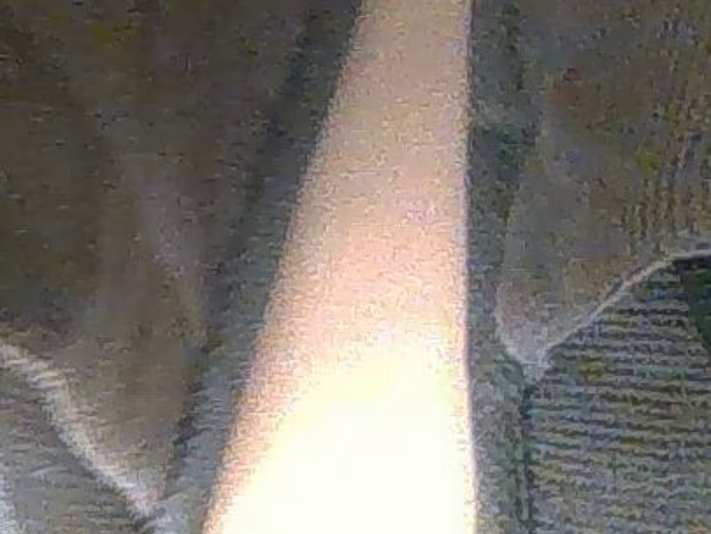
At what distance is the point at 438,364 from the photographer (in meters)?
0.147

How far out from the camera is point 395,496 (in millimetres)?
147

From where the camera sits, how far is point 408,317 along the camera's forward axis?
0.144m

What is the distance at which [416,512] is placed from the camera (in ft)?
0.484
